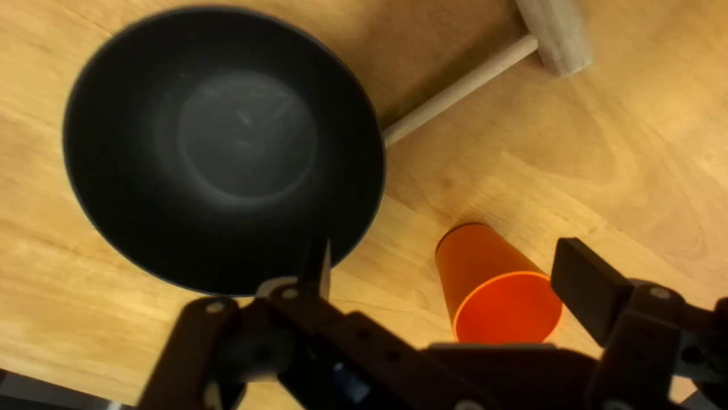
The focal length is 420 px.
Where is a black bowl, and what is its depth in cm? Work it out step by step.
Location: (114, 148)
Edge pixels: (79, 201), (366, 94)
Size in the image = sqrt((366 - 79)**2 + (201 - 94)**2) = 306 px
Real size ~ 16.9 cm
Depth = focal length * real size / size in the image = 420 * 16.9 / 306 = 23.2 cm
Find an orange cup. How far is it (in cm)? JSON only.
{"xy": [478, 262], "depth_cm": 28.6}
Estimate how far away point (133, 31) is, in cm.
19.8
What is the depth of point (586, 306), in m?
0.137
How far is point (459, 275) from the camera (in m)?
0.290
